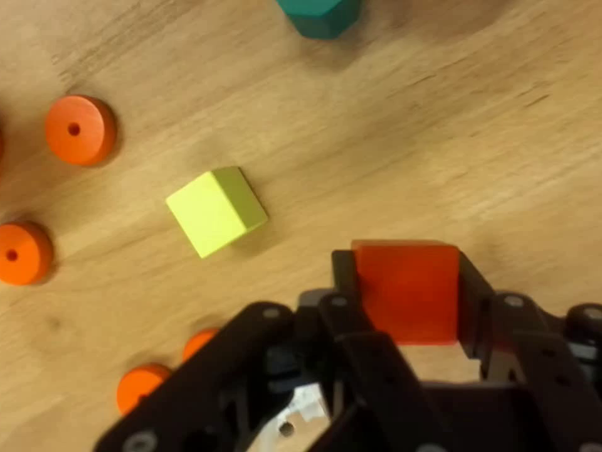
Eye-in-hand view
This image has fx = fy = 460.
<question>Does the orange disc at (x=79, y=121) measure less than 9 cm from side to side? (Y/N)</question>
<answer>Y</answer>
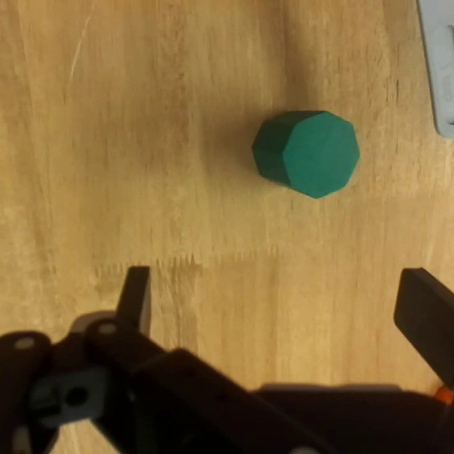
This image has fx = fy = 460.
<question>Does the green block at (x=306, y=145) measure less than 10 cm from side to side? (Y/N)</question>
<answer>Y</answer>
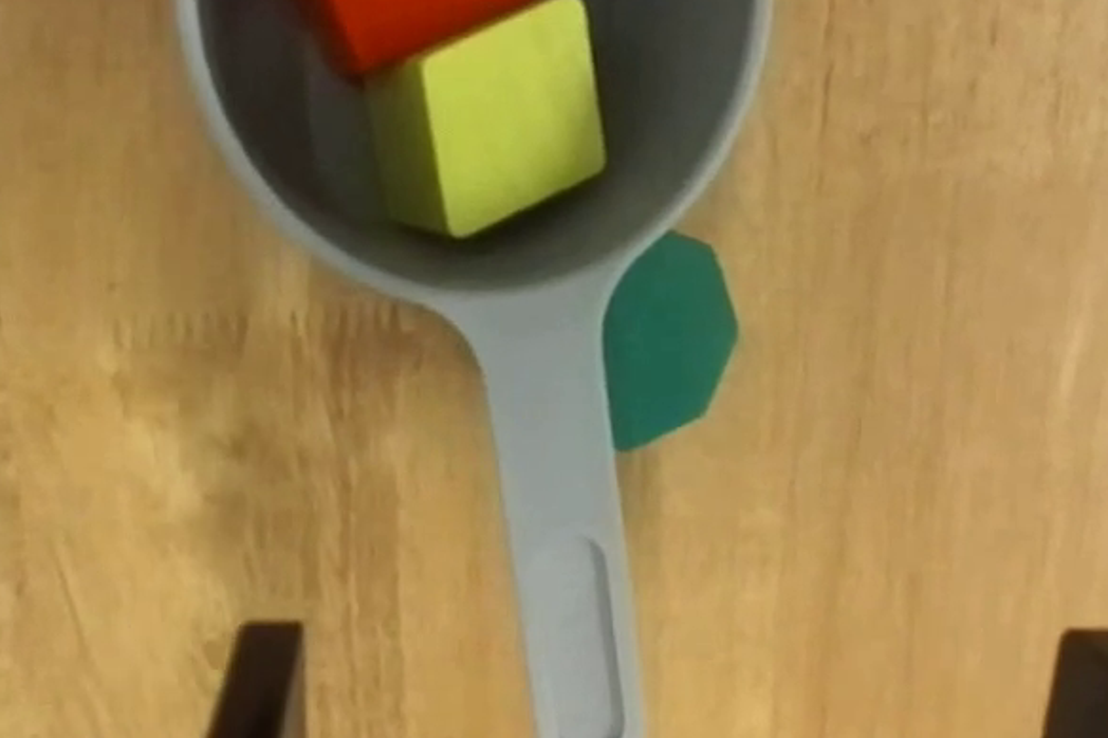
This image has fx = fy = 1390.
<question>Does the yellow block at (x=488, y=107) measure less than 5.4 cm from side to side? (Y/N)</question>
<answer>Y</answer>
